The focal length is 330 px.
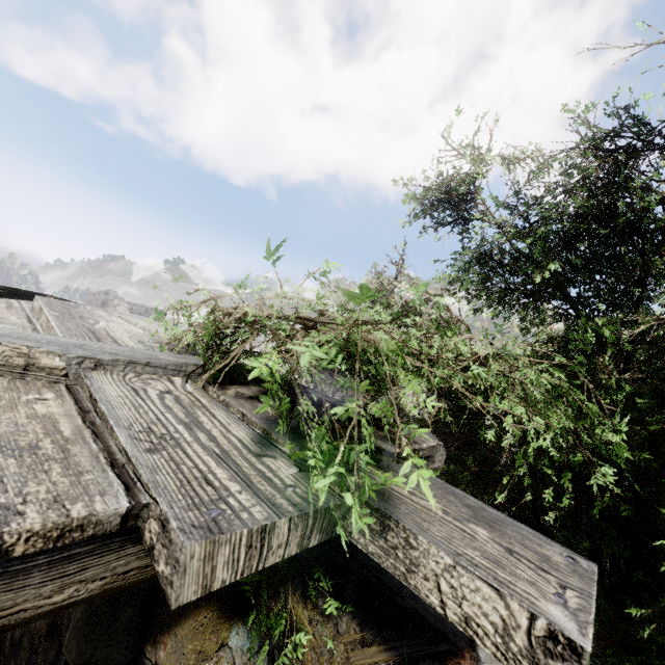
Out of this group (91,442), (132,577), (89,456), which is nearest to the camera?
(132,577)

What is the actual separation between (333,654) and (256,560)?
1352mm

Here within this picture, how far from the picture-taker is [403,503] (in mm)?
1162

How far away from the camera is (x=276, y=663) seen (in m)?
1.44

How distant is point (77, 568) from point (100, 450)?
1.07 ft

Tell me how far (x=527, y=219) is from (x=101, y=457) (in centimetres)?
544

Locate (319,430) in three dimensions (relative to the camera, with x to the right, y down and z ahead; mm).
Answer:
(-43, 327, 1108)

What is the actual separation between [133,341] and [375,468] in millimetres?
2124

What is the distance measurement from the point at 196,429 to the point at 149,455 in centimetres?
30

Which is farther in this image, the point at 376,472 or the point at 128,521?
the point at 376,472

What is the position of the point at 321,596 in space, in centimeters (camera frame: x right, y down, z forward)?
(-6, 144, 182)

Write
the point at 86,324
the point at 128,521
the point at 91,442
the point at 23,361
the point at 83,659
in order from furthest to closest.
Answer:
the point at 86,324 > the point at 83,659 > the point at 23,361 > the point at 91,442 > the point at 128,521

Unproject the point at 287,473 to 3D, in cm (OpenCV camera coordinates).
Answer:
(-16, 50, 119)

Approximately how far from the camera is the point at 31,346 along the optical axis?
151 cm

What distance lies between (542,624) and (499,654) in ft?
0.46

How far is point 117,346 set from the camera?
6.75 feet

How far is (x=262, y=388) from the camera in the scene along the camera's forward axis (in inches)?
96.0

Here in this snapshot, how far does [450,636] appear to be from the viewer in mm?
1447

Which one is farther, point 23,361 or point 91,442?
point 23,361

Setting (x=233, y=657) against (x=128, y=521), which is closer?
(x=128, y=521)

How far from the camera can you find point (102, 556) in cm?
85

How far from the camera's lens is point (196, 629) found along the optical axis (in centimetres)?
186

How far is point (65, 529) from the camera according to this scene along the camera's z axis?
2.39ft
